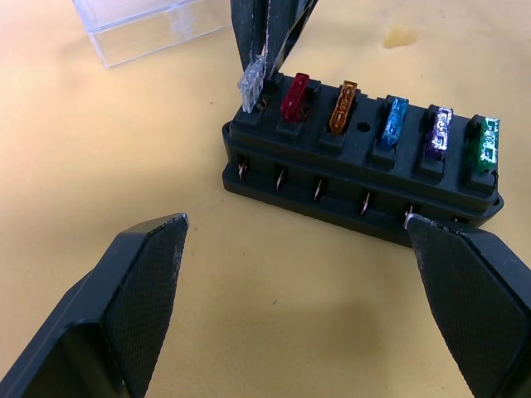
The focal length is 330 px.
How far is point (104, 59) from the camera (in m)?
0.185
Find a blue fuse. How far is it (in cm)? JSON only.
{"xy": [395, 120], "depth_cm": 11.5}
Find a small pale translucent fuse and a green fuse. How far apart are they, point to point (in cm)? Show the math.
Small pale translucent fuse: at (251, 82), depth ≈ 11.1 cm
Green fuse: at (489, 136), depth ≈ 10.9 cm
Offset across the image ≈ 8.3 cm
Depth offset = 11.1 - 10.9 = 0.2 cm
Total distance = √(offset across the image² + depth offset²) = √(8.3² + 0.2²) = 8.3 cm
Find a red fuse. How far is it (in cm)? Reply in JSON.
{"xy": [292, 104], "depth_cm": 11.6}
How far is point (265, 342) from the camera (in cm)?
10.7
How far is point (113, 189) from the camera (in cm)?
14.3
